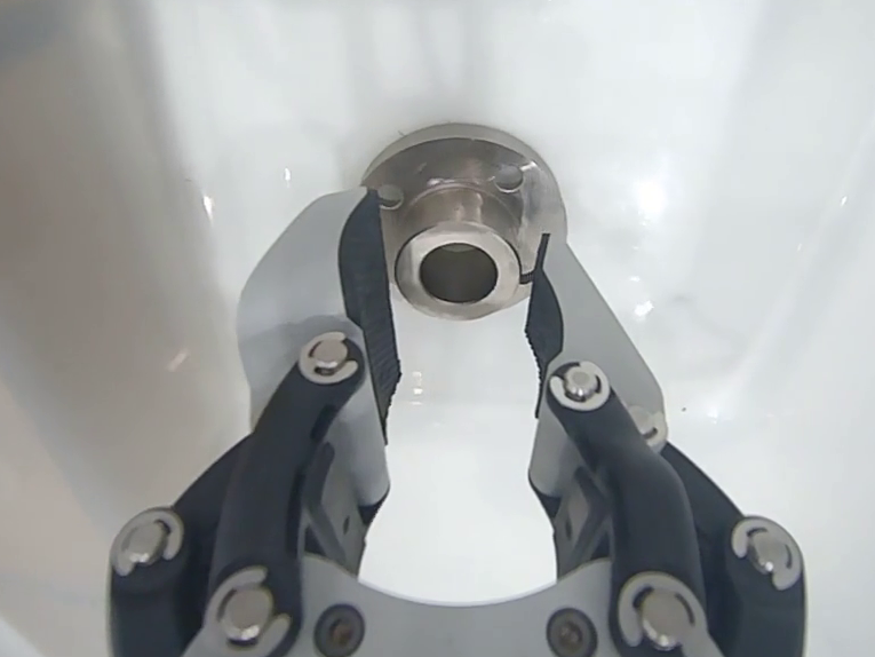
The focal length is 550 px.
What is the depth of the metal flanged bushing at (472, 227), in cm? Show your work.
True size ~ 4.6 cm
Opposite edges: (443, 126), (496, 310)
Size in the image = sqrt((496 - 443)**2 + (310 - 126)**2) = 191 px
Depth = focal length * true size / size in the image = 550 * 4.6 / 191 = 13.2 cm
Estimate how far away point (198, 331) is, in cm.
16.4
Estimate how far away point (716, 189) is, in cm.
14.3
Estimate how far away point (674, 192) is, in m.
0.14
